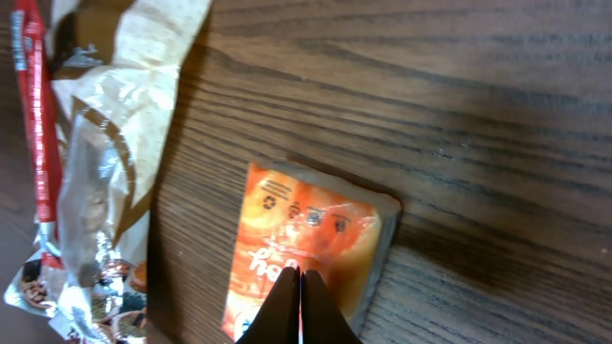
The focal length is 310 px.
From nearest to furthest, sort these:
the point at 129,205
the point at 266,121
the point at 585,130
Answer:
the point at 585,130 → the point at 266,121 → the point at 129,205

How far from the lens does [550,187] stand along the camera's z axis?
0.288 ft

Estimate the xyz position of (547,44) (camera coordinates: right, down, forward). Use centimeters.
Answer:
(6.8, -3.5, 8.5)

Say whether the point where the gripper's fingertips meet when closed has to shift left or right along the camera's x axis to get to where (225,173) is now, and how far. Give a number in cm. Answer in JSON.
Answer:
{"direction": "left", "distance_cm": 3.8}

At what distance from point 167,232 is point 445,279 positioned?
147 millimetres

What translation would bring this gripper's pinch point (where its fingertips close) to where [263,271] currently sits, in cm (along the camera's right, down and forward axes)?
(-1.4, 0.0, 1.2)

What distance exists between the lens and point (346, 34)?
0.114 meters

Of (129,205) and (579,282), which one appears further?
(129,205)

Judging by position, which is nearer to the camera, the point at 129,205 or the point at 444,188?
the point at 444,188

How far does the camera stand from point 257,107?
0.138 metres

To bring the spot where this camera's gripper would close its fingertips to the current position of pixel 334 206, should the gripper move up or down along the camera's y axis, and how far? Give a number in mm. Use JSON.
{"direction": "up", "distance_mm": 24}

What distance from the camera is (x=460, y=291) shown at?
4.03 inches

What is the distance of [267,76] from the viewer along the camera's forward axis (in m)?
0.133

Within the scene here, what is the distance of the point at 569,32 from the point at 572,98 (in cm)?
1.8

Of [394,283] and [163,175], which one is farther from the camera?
[163,175]

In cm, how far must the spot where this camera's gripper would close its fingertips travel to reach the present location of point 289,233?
1.6

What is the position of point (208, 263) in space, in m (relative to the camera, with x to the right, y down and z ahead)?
(-0.050, 0.049, 0.164)

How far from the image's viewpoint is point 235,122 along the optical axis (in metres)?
0.145

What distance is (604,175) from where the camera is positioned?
82mm

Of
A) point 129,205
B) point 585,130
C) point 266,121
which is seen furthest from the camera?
point 129,205

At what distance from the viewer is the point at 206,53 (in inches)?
5.91

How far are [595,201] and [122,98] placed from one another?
0.587 ft

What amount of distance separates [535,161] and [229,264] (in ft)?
0.440

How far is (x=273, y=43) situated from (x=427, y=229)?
9.5 cm

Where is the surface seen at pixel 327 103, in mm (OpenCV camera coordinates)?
(9, -26, 120)

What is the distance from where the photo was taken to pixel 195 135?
16.0 centimetres
